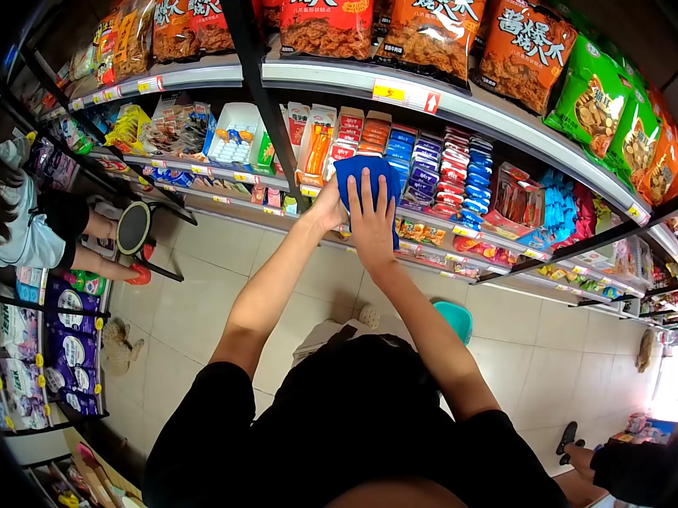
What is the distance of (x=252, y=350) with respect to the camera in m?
0.297

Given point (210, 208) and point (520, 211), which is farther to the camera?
point (210, 208)

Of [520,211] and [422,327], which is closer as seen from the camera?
[422,327]

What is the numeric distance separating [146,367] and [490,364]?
220.0 centimetres

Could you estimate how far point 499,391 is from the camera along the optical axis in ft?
3.742

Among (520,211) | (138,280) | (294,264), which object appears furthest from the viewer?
(138,280)

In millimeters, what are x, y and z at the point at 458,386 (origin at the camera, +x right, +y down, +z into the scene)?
(157, 178, 286)

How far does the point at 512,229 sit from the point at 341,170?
1.631 feet

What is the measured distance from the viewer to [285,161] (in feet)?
1.965

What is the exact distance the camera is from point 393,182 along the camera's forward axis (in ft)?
1.505

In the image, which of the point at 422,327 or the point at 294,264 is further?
the point at 294,264

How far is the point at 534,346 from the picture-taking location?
4.233ft

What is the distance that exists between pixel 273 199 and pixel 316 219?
0.599 m

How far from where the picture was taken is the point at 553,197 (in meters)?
0.541

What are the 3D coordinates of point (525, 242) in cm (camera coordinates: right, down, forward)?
(56.8, -3.4, 64.4)

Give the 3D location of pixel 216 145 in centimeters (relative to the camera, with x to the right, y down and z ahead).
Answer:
(-40.6, -35.1, 73.1)

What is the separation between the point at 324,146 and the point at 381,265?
448 mm

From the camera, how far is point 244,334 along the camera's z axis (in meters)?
0.307

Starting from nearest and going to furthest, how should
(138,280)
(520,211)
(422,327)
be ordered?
(422,327) < (520,211) < (138,280)

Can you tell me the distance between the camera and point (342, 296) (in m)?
1.368

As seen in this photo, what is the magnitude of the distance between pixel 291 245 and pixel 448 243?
29.65 inches

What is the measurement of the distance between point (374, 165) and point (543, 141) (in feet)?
0.994

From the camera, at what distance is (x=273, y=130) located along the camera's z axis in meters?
0.481
